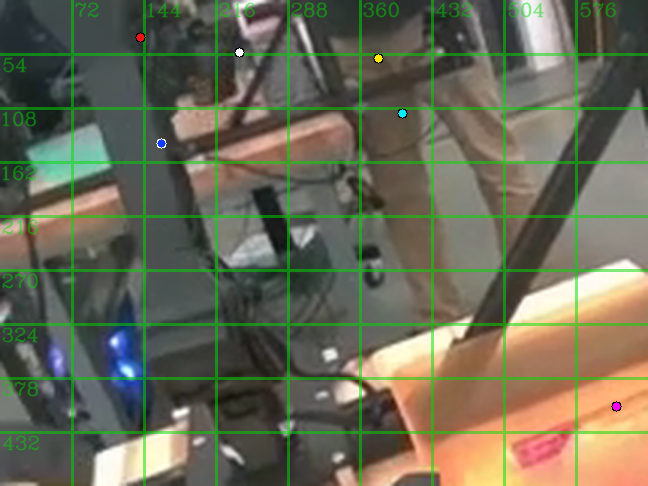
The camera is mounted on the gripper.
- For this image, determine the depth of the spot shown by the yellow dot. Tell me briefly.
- 216 cm from the camera.
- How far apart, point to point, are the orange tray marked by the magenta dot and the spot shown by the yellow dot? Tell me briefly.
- Straight line: 159 cm.
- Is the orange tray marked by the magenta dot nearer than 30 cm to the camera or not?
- nope
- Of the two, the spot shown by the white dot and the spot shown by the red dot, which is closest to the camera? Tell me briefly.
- The nearer one is the spot shown by the red dot.
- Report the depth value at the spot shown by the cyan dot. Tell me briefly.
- Somewhere near 220 cm.
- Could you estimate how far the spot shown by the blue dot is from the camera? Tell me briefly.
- Somewhere near 67 cm.
